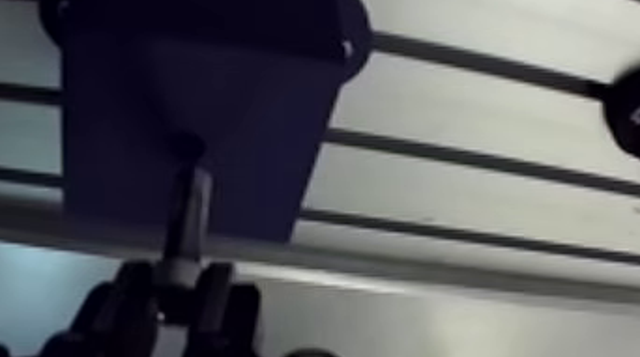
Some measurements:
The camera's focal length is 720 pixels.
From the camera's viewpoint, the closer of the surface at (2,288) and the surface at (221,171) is the surface at (221,171).
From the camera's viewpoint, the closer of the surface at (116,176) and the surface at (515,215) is the surface at (116,176).
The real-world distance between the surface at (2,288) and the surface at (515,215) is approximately 262 mm.
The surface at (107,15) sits 177 mm from the camera.
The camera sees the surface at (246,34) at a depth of 184 mm.
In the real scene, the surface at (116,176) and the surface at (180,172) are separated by 26 mm, point to point.
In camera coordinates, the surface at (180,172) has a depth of 194 mm.
